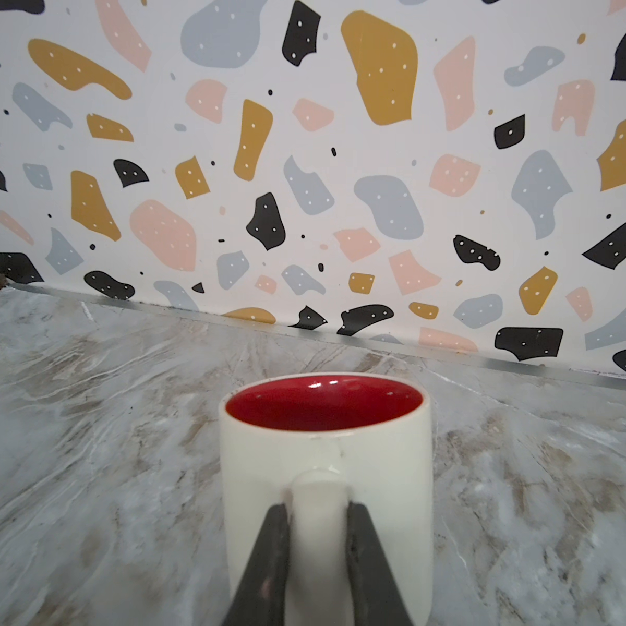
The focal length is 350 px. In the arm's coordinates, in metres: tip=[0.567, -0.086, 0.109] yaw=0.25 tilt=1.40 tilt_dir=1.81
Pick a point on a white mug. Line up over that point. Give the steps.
White mug: pixel (325, 449)
Where the gripper would land: (324, 524)
Offset right in the image ≈ -0.001 m
Offset up in the image ≈ 0.009 m
Image right, in the arm's axes = (cos(yaw), sin(yaw)) = (cos(0.25), sin(0.25)) = (0.969, 0.247)
Image up, in the arm's axes = (-sin(yaw), cos(yaw)) = (-0.247, 0.969)
Move = offset right × image right + offset up × image up = -0.001 × (0.969, 0.247) + 0.009 × (-0.247, 0.969) = (-0.003, 0.008) m
New position = tip + move = (0.567, -0.086) + (-0.003, 0.008) = (0.564, -0.078) m
Length of the move = √((-0.003)² + 0.008²) = 0.009 m
Lined up before moving (within 0.02 m)? 0.009 < 0.02, so yes
